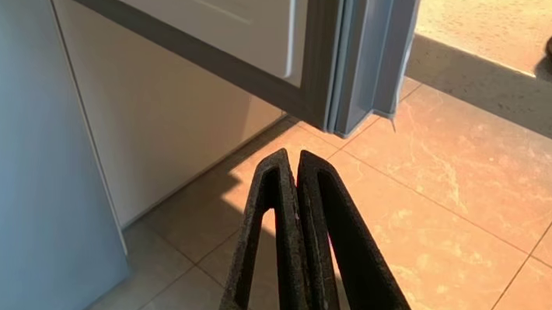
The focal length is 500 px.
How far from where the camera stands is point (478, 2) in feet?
1.508

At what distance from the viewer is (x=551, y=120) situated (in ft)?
1.246

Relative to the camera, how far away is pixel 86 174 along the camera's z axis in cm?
94.2

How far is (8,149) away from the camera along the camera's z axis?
0.792 m

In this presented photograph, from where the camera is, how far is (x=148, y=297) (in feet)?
3.857

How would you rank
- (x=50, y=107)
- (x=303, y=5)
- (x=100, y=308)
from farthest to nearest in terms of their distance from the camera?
(x=100, y=308)
(x=50, y=107)
(x=303, y=5)

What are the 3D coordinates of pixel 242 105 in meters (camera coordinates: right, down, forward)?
(-0.095, -0.132, 1.355)

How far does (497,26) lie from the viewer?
429 mm

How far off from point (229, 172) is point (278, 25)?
1.154 meters

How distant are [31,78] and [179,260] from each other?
636mm

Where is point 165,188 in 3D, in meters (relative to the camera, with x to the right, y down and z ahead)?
(-0.285, 0.085, 1.265)

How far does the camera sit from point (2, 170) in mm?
800

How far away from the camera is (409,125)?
167.7cm

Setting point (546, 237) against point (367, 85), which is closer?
point (367, 85)

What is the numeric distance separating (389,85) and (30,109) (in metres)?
0.622

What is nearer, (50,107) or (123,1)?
(123,1)

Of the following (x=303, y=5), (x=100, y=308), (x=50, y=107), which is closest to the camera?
(x=303, y=5)

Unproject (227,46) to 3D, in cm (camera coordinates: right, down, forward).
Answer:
(-4.0, -8.6, 40.5)

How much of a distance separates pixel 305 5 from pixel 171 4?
0.137 metres

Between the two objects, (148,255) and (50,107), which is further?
(148,255)

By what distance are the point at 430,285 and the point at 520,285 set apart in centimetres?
21.5

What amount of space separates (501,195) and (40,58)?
4.028 feet

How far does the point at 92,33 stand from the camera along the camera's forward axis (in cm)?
88.9
